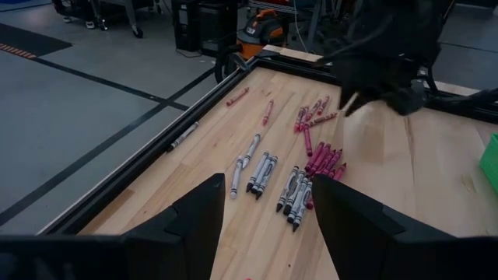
How far must the end effector move forward until its tips are level with the grey crayons @ (262, 171), in centimeters? Roughly is fine. Number only.

25

Estimate the distance from the fingertips to the magenta crayons @ (321, 157). Measure in centimeters. Roughly is fine. Number only.

33

